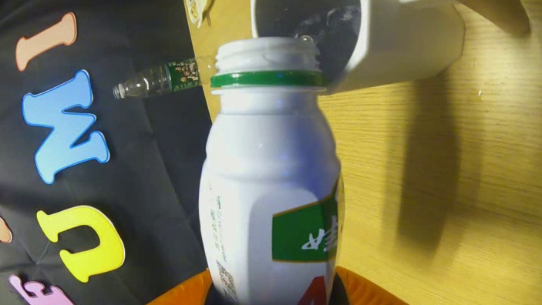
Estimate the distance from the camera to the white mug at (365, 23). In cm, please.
7.5 cm
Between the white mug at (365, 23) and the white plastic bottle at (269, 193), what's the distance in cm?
7.9 cm
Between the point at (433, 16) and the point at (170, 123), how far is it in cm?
77.9 cm
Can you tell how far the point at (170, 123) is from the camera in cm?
75.0 cm
